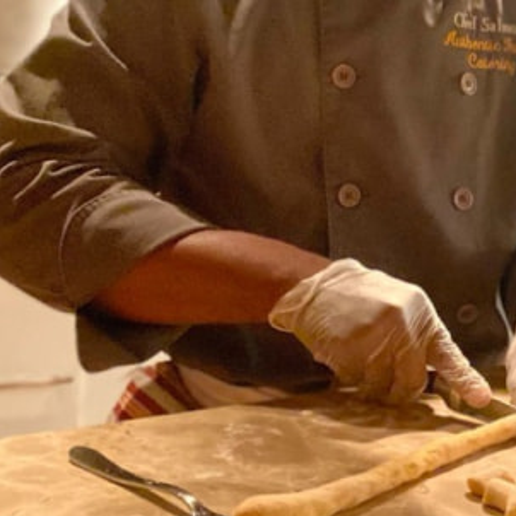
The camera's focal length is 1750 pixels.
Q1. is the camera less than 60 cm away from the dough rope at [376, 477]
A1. no

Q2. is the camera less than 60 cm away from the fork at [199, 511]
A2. no

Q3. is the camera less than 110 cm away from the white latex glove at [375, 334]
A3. no

